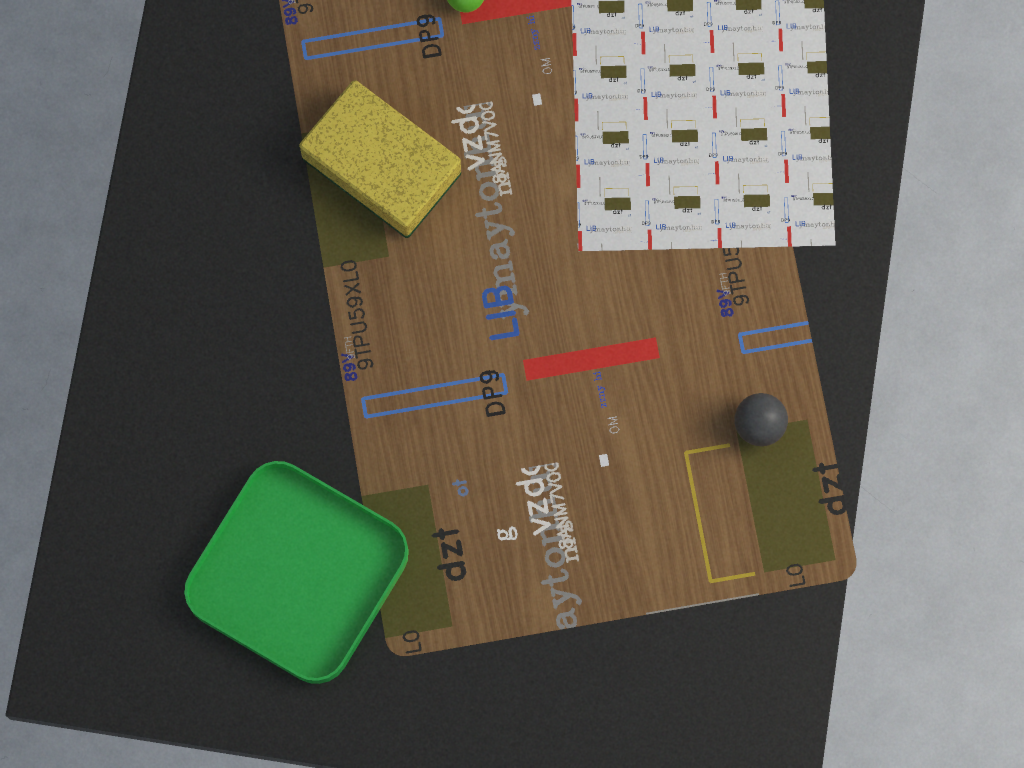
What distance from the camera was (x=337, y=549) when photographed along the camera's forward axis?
2512mm

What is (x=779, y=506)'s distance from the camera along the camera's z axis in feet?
8.274

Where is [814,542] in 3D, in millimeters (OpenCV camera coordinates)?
(242, 127, 2515)

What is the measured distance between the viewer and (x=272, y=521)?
99.14 inches

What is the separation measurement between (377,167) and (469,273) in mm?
114

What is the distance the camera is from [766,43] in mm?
2614

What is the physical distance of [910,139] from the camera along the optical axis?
3358 mm

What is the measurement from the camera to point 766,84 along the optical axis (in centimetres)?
260.6

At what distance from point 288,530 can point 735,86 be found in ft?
1.712

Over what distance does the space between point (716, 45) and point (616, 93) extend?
93mm

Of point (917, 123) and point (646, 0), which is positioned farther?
point (917, 123)

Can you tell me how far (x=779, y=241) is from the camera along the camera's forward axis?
2574 mm

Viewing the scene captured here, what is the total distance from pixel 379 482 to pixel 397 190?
23.7cm

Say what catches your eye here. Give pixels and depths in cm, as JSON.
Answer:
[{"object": "ball", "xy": [761, 419], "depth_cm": 249.5}]

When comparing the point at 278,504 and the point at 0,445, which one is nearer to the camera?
the point at 278,504

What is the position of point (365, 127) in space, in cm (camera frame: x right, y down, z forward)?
(-11.9, -20.9, 256.1)

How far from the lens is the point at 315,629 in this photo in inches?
98.32

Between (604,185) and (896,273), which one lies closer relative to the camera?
(604,185)
